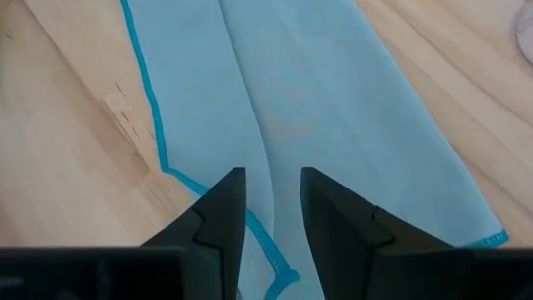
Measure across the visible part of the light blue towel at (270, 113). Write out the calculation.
Actual size ≈ 17.1 cm
Edges: (174, 175), (380, 43)
Size in pixels = √((380 - 174)² + (175 - 43)²) = 245 px
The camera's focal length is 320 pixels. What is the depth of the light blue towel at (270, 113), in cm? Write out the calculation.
Distance from the camera = focal length × actual size / size in pixels = 320 × 17.1 / 245 = 22.3 cm
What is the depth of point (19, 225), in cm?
26.2
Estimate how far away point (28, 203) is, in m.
0.263
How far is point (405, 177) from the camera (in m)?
0.201
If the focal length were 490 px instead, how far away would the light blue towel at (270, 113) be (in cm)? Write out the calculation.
Distance from the camera = focal length × actual size / size in pixels = 490 × 17.1 / 245 = 34.2 cm
